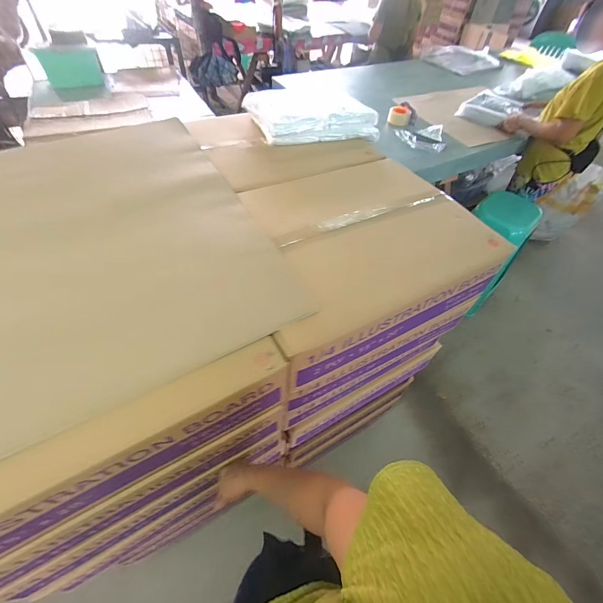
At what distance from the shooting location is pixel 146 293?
0.702 meters

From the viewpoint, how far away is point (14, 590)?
1.690ft

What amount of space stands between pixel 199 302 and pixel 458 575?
0.666 metres

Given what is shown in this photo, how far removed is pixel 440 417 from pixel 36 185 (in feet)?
6.210

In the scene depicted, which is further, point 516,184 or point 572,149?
point 516,184

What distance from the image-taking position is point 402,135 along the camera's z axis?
1.486 metres

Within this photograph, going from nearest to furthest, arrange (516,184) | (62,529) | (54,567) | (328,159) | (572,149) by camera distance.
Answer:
(62,529), (54,567), (328,159), (572,149), (516,184)

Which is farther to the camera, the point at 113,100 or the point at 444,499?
the point at 113,100

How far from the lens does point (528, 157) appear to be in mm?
1687

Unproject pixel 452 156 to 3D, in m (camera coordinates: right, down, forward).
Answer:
(0.707, -0.677, 1.406)

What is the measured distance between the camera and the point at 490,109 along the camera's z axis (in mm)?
1700

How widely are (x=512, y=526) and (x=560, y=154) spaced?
184.6cm

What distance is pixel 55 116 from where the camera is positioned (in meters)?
1.362

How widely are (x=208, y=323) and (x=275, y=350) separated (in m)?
0.336

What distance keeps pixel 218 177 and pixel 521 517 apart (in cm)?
193.5

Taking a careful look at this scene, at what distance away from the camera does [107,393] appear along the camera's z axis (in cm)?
66.8

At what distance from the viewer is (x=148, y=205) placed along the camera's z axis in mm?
673

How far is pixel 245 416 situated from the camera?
1.604 ft

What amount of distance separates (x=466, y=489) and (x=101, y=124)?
2.415m

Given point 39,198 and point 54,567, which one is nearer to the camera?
point 54,567

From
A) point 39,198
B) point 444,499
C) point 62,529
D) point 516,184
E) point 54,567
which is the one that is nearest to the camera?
point 444,499

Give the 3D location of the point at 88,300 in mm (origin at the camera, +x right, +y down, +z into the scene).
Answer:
(-448, -4, 657)

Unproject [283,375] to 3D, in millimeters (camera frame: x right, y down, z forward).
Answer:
(-25, 107, 455)
